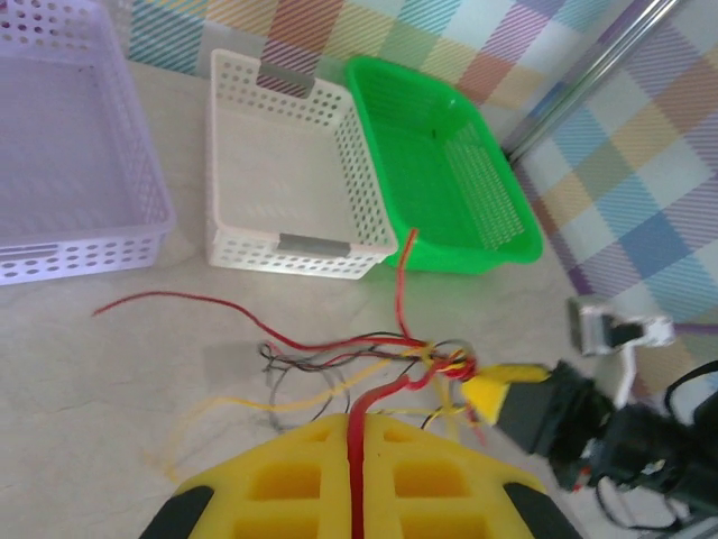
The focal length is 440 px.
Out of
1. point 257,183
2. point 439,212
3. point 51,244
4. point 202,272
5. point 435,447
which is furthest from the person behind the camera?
point 439,212

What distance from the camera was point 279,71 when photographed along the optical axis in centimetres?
59.6

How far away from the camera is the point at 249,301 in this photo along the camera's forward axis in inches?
18.86

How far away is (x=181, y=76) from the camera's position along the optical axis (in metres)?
0.62

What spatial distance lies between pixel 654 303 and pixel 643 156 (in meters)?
0.26

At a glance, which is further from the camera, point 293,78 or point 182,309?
point 293,78

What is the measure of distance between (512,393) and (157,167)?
0.37m

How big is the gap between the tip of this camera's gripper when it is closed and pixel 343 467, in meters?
0.02

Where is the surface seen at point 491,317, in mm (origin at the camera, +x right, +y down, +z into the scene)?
(204, 68, 645)

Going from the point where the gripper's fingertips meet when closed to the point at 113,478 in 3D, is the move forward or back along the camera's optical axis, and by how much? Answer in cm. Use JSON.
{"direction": "forward", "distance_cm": 24.9}

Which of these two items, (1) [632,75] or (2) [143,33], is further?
(1) [632,75]

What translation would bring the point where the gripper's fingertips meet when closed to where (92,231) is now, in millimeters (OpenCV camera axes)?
(-212, -67, 263)

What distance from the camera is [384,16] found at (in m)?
0.65

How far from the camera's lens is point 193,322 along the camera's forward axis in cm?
43.9

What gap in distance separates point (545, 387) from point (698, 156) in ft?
2.05

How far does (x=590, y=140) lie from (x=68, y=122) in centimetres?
87.0

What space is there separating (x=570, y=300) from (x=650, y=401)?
0.56 m

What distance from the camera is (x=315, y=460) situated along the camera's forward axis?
7.1cm

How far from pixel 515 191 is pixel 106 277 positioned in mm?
565

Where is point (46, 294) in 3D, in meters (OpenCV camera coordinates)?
(-0.274, 0.021, 0.390)

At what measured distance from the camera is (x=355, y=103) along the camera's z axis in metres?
0.62

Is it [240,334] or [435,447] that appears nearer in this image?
[435,447]

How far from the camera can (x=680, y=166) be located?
2.368 feet

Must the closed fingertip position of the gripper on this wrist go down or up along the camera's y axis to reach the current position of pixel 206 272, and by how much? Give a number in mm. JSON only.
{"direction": "up", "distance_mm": 34}

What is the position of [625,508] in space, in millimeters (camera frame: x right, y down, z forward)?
(354, 307, 565)

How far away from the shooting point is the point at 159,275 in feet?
1.47

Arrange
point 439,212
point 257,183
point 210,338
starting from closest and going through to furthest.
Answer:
point 210,338 < point 257,183 < point 439,212
